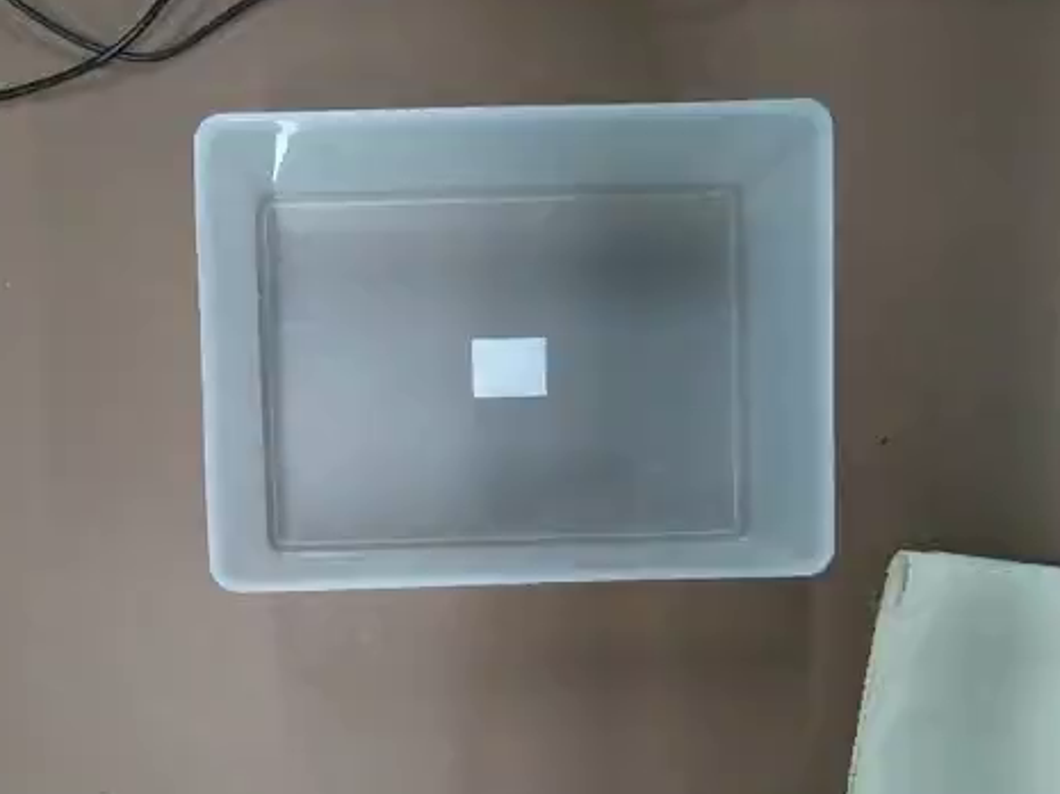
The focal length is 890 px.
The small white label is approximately 4.5 cm in width.
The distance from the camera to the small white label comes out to 55.2 cm.
